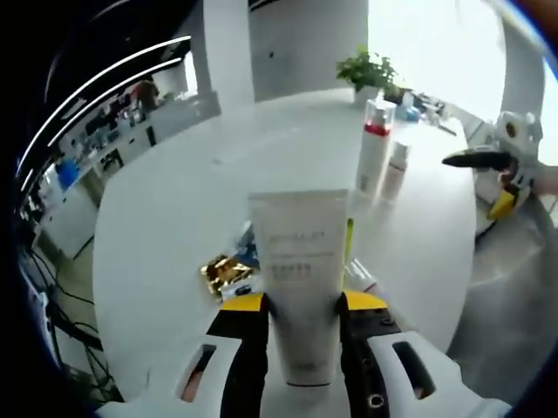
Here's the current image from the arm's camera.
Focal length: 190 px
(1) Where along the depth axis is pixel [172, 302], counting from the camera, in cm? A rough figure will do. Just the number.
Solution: 19
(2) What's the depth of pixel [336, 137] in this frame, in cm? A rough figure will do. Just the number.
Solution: 51
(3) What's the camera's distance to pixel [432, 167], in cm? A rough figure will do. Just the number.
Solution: 39
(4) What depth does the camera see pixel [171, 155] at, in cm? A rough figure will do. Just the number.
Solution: 53
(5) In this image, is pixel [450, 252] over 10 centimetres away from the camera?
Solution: yes
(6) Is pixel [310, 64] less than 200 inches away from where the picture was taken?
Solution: yes
